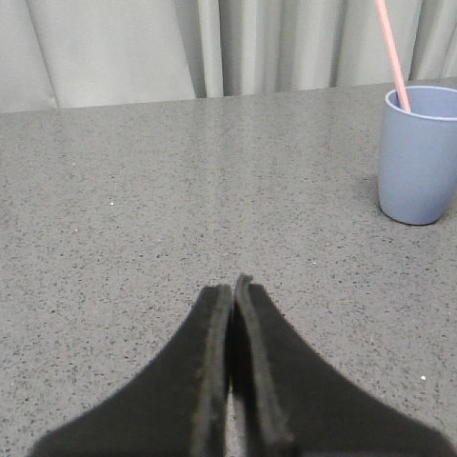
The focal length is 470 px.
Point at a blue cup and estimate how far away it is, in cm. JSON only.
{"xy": [427, 142], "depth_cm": 35.9}
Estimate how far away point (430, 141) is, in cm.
35.8
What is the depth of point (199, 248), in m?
0.39
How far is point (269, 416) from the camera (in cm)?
6.3
